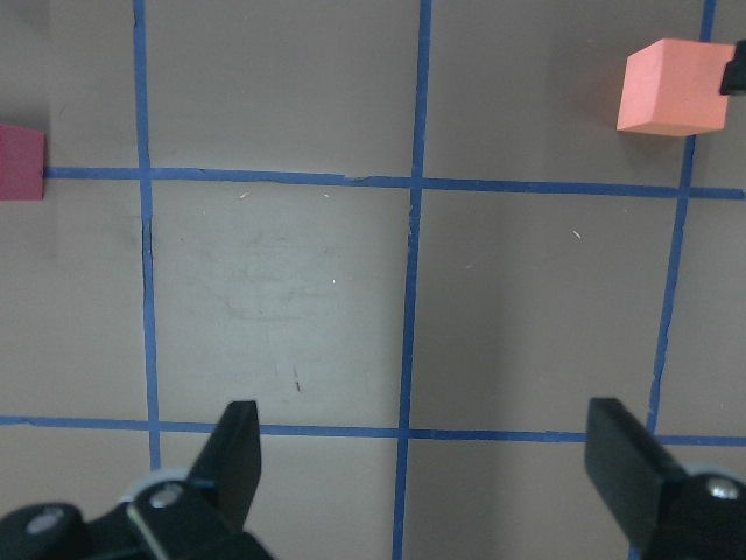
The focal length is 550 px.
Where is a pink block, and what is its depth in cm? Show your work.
Location: (671, 98)
Opposite edges: (670, 136), (681, 39)
Size in pixels = sqrt((681 - 670)^2 + (136 - 39)^2) = 98 px
Physical size: about 7.5 cm
Depth = focal length * physical size / size in pixels = 550 * 7.5 / 98 = 42.1 cm
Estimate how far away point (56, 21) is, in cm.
45.5
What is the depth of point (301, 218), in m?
0.487
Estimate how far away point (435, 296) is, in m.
0.501
